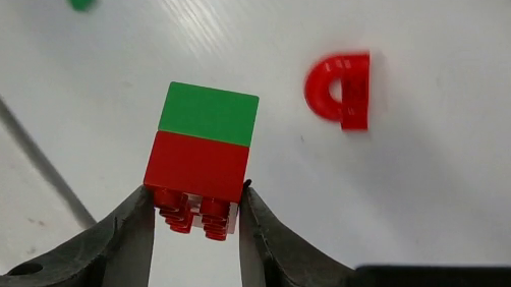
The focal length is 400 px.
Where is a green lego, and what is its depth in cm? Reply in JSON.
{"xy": [213, 114], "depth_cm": 13.6}
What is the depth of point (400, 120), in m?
0.256
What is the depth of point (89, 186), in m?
0.348
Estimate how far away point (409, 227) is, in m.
0.275
